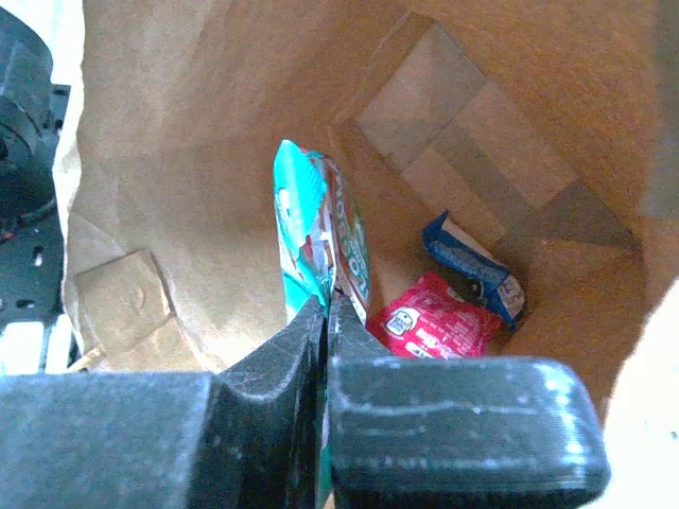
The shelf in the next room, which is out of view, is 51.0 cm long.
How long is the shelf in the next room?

The shelf in the next room is 51.0 cm long.

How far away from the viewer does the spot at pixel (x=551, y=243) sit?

roughly 13.8in

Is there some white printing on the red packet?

Yes, the red packet has white printing on it.

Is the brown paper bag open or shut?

Open

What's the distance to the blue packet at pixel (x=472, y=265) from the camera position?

roughly 13.9in

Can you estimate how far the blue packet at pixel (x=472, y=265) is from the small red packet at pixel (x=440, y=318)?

roughly 2.2in

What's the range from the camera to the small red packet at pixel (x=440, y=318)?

roughly 13.2in

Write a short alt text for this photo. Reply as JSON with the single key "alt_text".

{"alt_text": "A dark gripper holding a shiny wrapper inside a brown paper bag, with other small wrappers lying in the bag"}

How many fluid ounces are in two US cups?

16 fluid ounces

